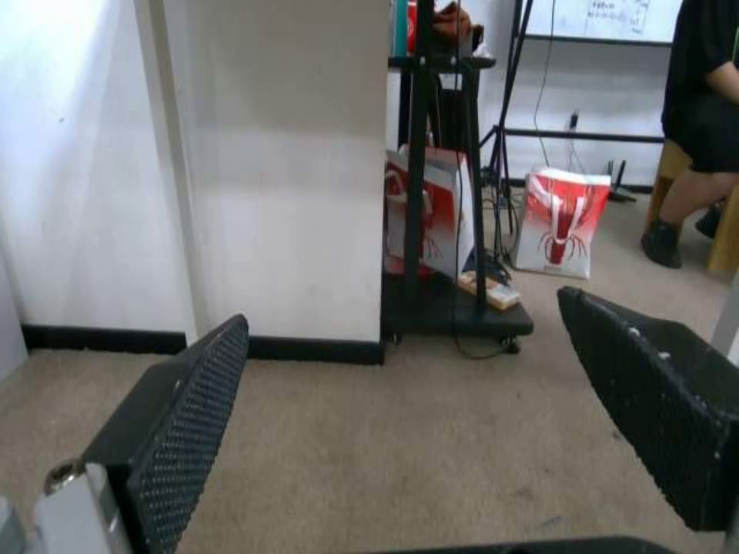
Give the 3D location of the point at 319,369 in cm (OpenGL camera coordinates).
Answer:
(-13.3, -16.3, -94.3)

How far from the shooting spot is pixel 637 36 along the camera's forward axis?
7.909 feet

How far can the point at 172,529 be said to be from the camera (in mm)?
77

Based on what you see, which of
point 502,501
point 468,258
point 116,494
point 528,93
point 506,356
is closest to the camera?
point 116,494

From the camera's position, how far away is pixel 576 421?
0.848 metres

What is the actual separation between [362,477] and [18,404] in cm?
77.1

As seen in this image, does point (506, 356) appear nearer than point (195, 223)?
No

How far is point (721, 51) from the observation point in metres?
1.544

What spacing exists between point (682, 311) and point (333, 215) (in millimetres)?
1308

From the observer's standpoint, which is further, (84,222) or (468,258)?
(468,258)

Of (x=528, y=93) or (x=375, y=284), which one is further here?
(x=528, y=93)

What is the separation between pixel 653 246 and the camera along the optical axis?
172.8 cm

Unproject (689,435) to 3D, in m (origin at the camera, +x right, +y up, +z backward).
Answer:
(0.060, -0.022, -0.071)

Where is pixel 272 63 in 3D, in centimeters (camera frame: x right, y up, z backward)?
(-20.6, 33.8, -76.7)

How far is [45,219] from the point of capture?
0.864 m

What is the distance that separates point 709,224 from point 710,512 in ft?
8.597

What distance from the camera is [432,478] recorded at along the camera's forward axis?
2.302ft

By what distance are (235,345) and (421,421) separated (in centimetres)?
75.7

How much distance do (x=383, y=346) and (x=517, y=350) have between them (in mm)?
389

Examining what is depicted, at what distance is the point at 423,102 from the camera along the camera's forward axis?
35.70 inches

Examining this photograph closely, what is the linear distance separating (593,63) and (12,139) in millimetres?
3172

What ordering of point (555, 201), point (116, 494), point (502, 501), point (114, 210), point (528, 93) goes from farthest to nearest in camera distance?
point (528, 93) → point (555, 201) → point (114, 210) → point (502, 501) → point (116, 494)

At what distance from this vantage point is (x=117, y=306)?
3.069ft
